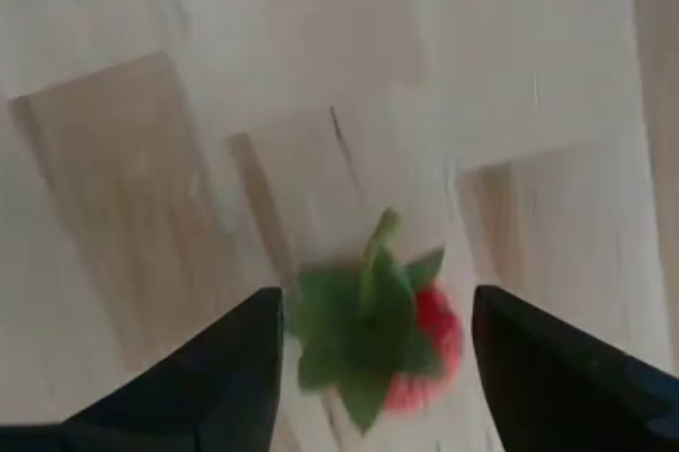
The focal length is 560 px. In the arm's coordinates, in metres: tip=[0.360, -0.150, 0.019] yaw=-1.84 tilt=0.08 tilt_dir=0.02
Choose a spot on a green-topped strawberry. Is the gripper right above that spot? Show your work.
Green-topped strawberry: at (377, 341)
Spot straight below the gripper: (379, 272)
Error right in the image ≈ 0.000 m
Error up in the image ≈ -0.014 m
Image right, in the arm's axes = (cos(yaw), sin(yaw)) = (cos(-1.84), sin(-1.84)) = (-0.266, -0.964)
Image up, in the arm's axes = (-sin(yaw), cos(yaw)) = (0.964, -0.266)
Move = error right * image right + error up * image up = 0.000 * (-0.266, -0.964) + (-0.014) * (0.964, -0.266) = (-0.013, 0.004) m
New position = tip + move = (0.360, -0.150) + (-0.013, 0.004) = (0.347, -0.146) m
Distance to move = sqrt((-0.013)^2 + 0.004^2) = 0.014 m
Lined up (within 0.02 m)? 0.014 < 0.02, so yes
